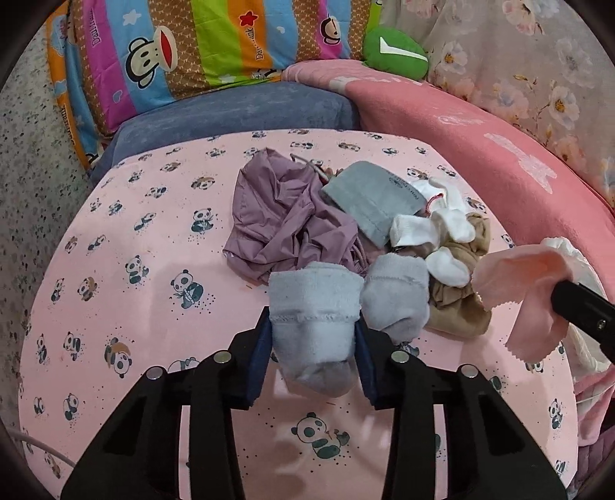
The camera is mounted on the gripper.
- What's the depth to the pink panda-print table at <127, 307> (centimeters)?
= 16.0
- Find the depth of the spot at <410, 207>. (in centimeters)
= 18.3
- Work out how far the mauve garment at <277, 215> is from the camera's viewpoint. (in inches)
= 7.3
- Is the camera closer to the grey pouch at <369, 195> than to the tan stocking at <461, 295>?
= No.
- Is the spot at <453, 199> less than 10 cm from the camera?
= No.
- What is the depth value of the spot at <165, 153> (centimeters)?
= 34.3
